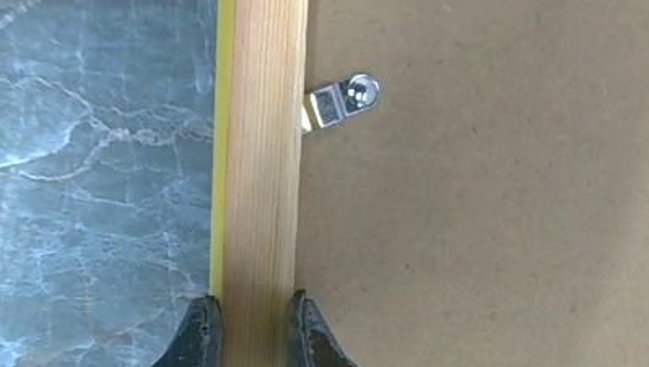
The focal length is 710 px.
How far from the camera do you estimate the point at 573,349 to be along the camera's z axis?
0.694ft

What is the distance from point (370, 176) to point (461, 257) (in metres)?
0.036

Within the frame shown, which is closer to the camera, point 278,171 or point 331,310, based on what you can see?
point 278,171

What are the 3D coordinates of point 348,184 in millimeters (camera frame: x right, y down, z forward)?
(6, 0, 192)

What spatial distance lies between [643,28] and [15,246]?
18.2cm

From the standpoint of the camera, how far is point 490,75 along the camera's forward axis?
0.196 meters

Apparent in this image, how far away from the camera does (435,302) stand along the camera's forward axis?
0.202 meters

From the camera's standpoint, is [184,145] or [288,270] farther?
[184,145]

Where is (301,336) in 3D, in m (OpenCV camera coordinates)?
(-0.004, 0.026, 0.116)

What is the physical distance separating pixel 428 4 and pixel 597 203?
0.245ft

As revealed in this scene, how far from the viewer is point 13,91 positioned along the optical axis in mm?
183

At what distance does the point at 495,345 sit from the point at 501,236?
3.3 centimetres

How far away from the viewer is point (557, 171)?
20.3cm

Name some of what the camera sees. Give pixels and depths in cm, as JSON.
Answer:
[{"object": "small metal clip", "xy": [344, 99], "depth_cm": 18.8}]

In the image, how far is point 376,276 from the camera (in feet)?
0.649

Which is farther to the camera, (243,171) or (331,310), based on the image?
(331,310)

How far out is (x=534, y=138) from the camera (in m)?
0.200

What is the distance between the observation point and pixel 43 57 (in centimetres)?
18.3
